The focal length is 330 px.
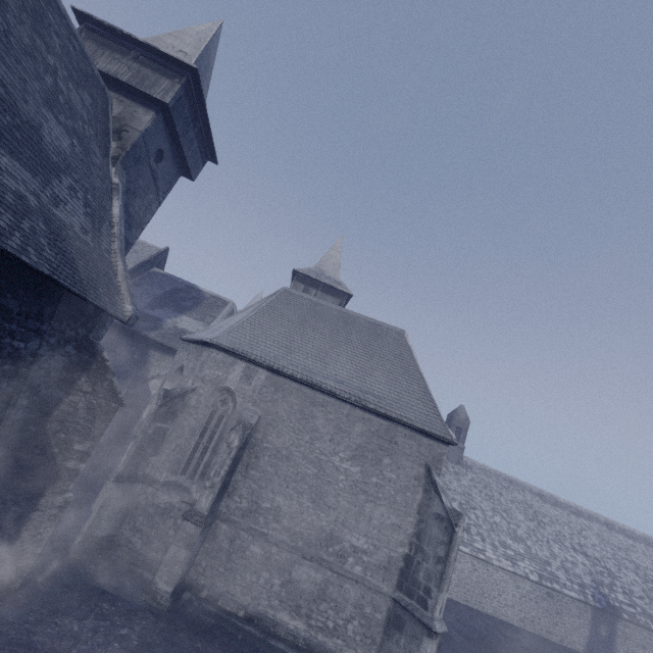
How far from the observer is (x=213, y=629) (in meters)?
9.49

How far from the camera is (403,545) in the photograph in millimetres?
10891

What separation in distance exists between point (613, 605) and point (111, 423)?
109ft

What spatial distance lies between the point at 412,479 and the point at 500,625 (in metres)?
16.6

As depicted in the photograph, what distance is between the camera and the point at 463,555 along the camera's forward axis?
70.1 feet

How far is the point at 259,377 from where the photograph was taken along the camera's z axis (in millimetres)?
12820

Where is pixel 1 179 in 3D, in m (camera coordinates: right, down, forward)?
(-5.54, -2.51, 5.57)

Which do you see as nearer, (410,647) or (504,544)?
(410,647)

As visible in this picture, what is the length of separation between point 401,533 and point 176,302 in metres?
17.3

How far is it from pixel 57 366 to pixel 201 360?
5332mm

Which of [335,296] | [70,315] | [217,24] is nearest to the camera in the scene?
[70,315]

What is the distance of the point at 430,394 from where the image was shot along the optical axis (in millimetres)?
13500

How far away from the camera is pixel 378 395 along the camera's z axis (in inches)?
505

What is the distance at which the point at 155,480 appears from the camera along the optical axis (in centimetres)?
1166

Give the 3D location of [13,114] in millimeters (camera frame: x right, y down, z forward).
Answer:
(-5923, -4010, 6184)

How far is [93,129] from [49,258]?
5.40 metres

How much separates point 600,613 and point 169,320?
3348cm

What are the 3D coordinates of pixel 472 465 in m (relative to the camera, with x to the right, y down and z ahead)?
(12.98, 12.35, 28.95)

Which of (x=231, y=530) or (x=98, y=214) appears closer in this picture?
(x=98, y=214)

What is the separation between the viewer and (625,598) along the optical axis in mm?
22953

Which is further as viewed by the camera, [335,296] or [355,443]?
[335,296]

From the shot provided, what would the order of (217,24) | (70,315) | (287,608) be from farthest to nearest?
1. (217,24)
2. (287,608)
3. (70,315)

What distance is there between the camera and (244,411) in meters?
12.1
